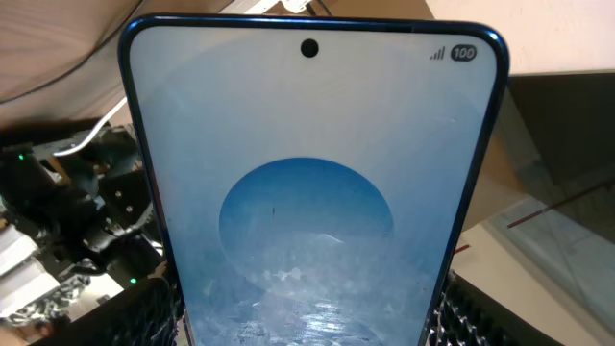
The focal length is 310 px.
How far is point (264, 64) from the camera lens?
6.1 centimetres

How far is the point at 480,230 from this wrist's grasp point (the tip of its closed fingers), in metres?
3.264

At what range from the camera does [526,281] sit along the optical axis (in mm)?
2429

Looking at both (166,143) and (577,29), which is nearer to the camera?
(166,143)

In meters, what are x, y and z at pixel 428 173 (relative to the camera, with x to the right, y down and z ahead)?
(0.026, 0.000, 0.070)

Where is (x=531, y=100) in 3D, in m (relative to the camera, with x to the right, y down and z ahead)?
(0.579, -0.190, 0.808)

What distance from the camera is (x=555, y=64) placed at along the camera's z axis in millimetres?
498

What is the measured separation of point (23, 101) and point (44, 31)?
0.480 feet

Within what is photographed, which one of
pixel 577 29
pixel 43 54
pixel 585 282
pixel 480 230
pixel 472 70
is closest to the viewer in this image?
pixel 472 70

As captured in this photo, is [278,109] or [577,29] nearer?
[278,109]

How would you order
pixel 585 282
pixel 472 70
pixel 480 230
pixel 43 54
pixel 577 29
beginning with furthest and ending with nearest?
pixel 480 230
pixel 585 282
pixel 577 29
pixel 43 54
pixel 472 70

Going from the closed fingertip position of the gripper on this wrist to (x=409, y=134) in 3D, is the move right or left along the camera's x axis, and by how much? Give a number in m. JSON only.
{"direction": "right", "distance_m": 0.022}

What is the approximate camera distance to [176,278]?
0.089 m

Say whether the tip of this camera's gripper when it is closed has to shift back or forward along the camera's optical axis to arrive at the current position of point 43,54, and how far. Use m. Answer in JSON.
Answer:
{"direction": "forward", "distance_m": 0.228}

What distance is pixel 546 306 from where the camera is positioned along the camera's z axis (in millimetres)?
2254

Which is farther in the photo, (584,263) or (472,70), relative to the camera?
(584,263)

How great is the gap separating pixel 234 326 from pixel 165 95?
0.068 meters

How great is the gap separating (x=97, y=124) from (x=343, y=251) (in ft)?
2.075

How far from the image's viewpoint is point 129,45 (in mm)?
60

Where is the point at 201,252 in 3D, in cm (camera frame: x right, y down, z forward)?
(-2.8, 2.1, 8.1)

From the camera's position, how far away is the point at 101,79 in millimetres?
451

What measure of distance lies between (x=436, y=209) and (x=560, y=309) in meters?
2.934

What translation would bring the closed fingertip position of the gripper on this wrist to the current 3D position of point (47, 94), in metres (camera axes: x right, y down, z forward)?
(-0.340, -0.136, 0.306)

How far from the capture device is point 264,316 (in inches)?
3.57

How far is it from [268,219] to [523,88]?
955mm

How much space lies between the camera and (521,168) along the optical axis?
2.930ft
